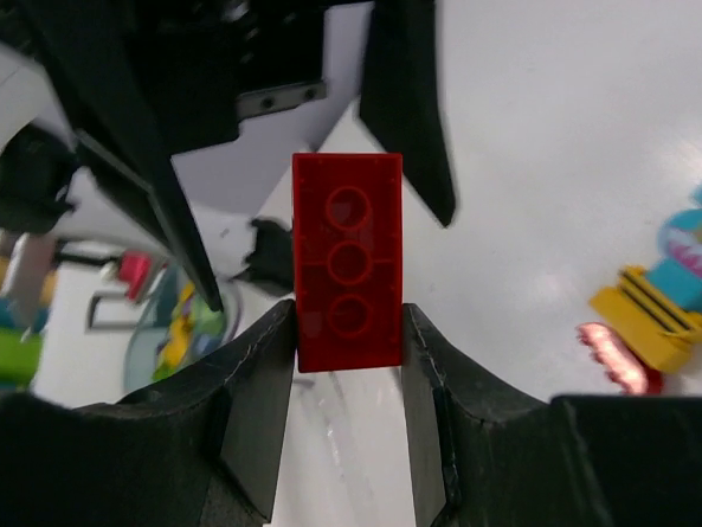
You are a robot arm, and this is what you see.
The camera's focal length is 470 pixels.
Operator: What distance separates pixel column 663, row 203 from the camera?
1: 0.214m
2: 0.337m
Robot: 2
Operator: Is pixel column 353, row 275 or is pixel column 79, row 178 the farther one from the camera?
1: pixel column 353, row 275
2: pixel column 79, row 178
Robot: 2
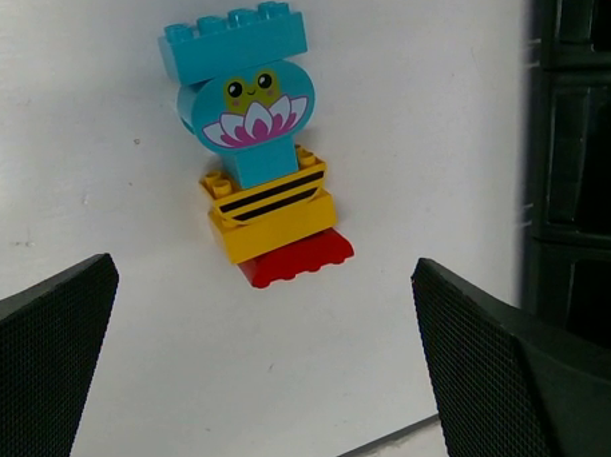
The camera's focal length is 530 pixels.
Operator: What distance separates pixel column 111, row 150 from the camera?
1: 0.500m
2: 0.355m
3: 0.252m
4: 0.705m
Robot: 3
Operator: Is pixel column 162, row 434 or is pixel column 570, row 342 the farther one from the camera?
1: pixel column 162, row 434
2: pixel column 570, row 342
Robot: 1
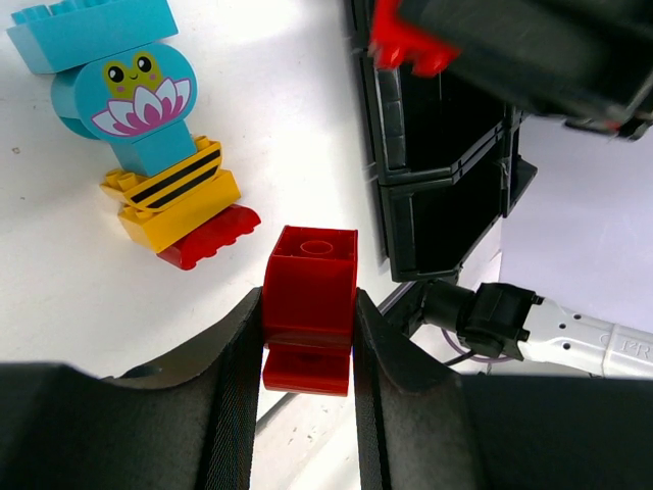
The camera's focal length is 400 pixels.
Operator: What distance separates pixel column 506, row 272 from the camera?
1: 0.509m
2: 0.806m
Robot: 2
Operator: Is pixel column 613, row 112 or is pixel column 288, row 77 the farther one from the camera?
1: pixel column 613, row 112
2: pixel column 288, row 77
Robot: 2
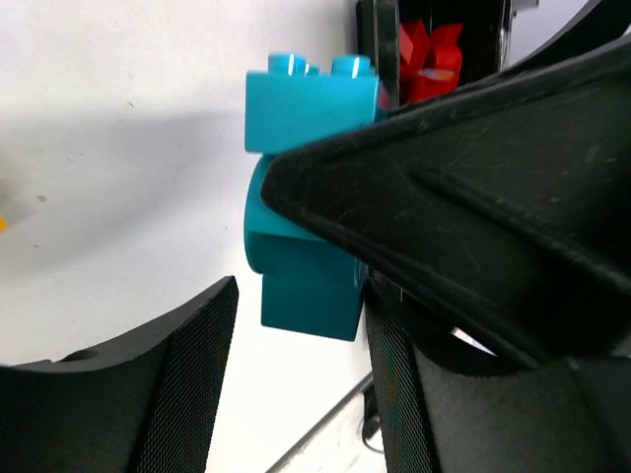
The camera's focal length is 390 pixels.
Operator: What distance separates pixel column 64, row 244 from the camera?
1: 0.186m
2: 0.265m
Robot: 1
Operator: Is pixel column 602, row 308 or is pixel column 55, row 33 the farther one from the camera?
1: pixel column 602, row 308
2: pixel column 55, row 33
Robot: 2
